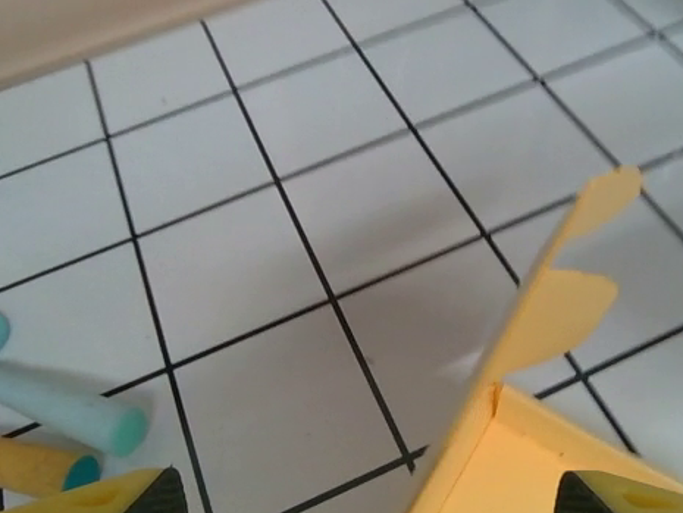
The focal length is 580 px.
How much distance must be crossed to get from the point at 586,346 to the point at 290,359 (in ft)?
0.52

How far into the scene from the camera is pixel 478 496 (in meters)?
0.27

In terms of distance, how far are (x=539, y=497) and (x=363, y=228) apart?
0.18 m

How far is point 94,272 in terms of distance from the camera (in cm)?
36.9

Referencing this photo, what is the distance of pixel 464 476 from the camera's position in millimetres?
273

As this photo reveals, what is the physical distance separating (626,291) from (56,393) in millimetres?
311

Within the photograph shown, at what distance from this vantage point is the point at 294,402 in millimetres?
305

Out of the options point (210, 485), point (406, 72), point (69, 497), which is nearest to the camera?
point (69, 497)

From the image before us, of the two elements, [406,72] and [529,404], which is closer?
[529,404]

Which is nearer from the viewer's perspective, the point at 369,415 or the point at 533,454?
the point at 533,454

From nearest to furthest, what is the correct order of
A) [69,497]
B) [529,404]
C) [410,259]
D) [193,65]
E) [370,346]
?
[69,497] < [529,404] < [370,346] < [410,259] < [193,65]

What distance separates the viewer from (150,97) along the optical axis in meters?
0.45

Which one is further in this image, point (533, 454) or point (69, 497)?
point (533, 454)

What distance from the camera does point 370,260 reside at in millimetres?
348

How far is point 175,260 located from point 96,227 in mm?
67

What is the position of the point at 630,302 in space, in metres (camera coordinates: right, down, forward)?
(0.159, 0.025, 0.312)

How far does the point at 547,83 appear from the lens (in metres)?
0.41

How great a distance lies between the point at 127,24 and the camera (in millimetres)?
507

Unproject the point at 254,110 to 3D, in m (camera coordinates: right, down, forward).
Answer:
(-0.063, -0.106, 0.432)

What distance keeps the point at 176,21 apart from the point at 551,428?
1.440 feet

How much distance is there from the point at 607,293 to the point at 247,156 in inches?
10.81

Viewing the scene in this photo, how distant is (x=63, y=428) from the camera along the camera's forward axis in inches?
11.49

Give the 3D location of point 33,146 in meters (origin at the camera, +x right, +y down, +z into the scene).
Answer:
(-0.228, -0.081, 0.441)
